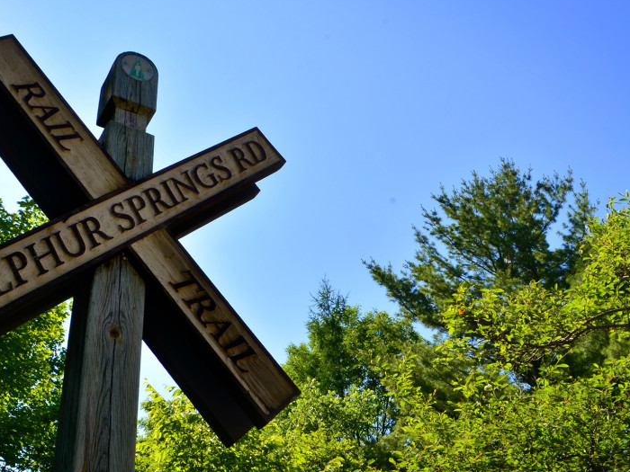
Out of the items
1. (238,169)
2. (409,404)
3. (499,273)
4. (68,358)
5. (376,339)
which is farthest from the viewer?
(376,339)

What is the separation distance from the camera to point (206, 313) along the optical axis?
1.96 m

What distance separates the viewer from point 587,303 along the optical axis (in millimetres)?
8880

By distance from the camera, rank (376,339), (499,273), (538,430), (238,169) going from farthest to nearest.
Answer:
(376,339)
(499,273)
(538,430)
(238,169)

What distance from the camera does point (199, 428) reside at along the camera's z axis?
9.05 meters

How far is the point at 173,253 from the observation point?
2.02m

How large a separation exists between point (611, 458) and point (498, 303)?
264cm

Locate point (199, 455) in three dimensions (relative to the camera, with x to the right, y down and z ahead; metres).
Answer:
(-1.64, 3.12, 8.72)

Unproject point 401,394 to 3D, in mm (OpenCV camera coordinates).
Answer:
(1354, 2488, 9901)

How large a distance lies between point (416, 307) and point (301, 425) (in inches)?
250

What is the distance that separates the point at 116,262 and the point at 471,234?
65.5ft

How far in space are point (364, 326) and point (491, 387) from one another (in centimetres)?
1440

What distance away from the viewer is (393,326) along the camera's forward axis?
69.3ft

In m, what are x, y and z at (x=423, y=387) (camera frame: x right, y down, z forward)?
(2.99, 4.19, 17.52)

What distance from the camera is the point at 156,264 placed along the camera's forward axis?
1.97 meters

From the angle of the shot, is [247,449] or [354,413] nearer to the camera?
[247,449]

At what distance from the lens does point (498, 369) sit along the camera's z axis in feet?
31.4

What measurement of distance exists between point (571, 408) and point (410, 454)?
2503 millimetres

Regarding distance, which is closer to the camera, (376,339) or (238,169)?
(238,169)

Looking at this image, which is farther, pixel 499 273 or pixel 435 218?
pixel 435 218

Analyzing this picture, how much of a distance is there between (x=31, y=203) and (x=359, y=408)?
1226 centimetres

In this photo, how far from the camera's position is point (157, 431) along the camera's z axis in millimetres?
9153

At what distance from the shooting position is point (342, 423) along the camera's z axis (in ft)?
60.2
